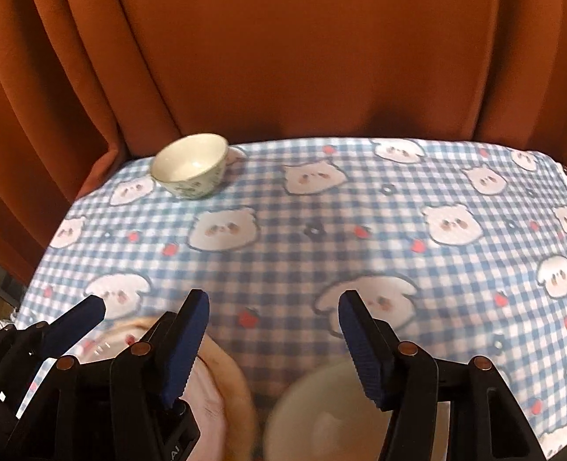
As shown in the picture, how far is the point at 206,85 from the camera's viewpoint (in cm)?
40.1

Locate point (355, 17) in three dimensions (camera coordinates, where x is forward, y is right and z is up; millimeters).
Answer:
(302, 112, 318)

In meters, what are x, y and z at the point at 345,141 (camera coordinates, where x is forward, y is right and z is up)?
(0.473, 0.115, 0.164)

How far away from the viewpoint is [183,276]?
32.7 cm

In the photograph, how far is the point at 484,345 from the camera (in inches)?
9.00

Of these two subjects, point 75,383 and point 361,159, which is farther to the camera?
point 361,159

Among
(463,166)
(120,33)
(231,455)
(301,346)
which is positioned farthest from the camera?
(463,166)

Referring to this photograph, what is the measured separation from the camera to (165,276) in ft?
1.079

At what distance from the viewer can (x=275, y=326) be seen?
0.914ft

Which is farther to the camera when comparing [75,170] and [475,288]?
[75,170]

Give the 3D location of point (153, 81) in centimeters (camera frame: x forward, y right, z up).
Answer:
(37.9, -22.5, 26.0)

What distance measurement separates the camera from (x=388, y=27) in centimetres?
30.8

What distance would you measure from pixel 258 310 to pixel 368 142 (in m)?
0.358

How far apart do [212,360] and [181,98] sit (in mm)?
422

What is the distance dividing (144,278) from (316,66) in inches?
16.31

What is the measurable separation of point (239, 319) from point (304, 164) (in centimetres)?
28.1

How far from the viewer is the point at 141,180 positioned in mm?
468

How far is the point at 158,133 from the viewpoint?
1.523 ft

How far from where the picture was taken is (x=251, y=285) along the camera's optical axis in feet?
1.024

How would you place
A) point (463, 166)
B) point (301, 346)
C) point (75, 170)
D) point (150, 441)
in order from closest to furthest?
point (150, 441) → point (301, 346) → point (463, 166) → point (75, 170)

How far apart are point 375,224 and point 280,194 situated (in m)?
0.149

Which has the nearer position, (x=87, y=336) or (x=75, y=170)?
(x=87, y=336)

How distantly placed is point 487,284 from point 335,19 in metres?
0.432
